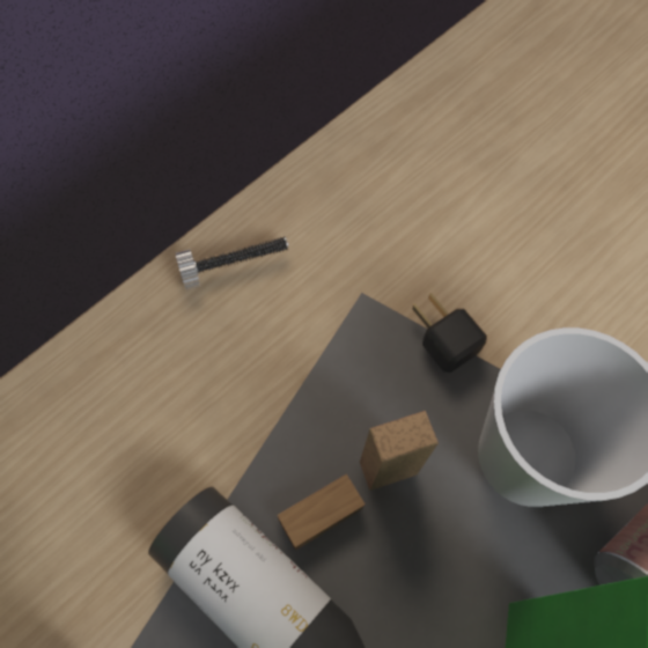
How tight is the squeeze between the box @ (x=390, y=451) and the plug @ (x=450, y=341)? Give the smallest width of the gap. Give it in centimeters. 5.1 cm
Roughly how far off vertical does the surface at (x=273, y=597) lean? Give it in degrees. 79°
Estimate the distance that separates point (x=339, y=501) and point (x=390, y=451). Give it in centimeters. 6.3 cm
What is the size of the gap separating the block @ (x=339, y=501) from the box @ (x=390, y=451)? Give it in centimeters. 0.9 cm
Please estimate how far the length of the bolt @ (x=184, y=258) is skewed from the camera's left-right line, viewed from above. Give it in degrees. 18°
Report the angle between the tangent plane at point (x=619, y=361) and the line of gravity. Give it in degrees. 8°
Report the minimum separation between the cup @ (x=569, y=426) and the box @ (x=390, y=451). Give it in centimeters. 2.7 cm
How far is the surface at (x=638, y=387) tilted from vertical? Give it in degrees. 8°
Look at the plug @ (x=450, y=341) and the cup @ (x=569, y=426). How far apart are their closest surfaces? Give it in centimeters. 3.2 cm
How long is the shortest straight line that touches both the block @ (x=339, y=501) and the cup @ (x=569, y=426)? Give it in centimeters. 7.0 cm
